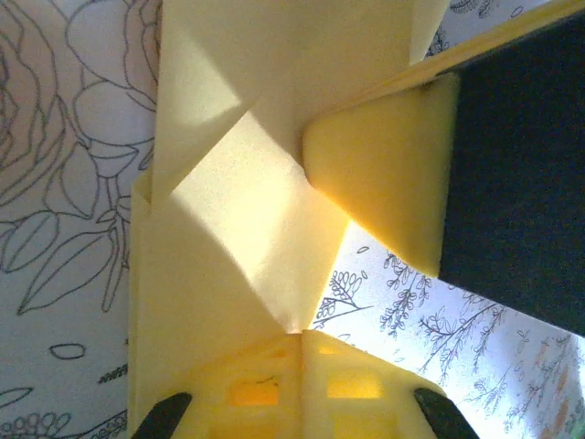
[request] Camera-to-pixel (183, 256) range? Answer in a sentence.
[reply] I'd estimate 7.2 cm.
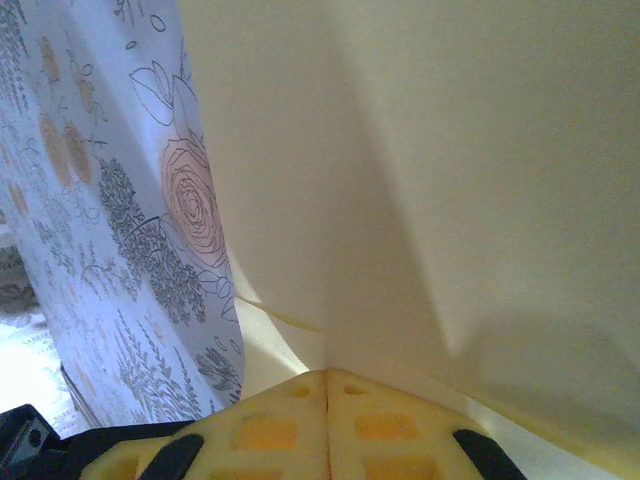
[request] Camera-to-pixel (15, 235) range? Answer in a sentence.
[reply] I'd estimate 45.8 cm.
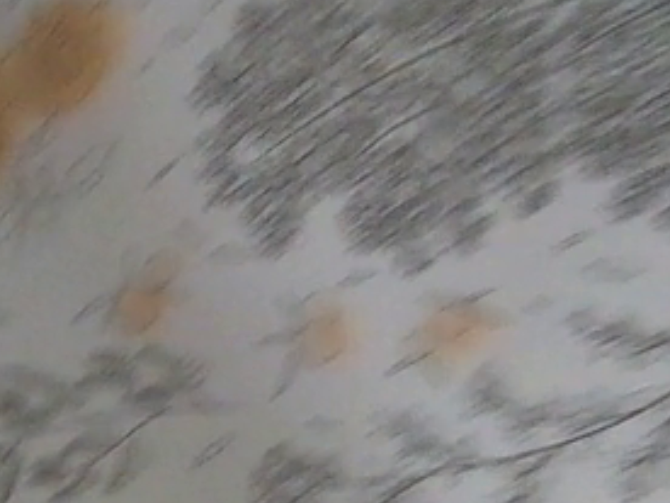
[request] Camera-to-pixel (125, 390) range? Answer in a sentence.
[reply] I'd estimate 22.7 cm.
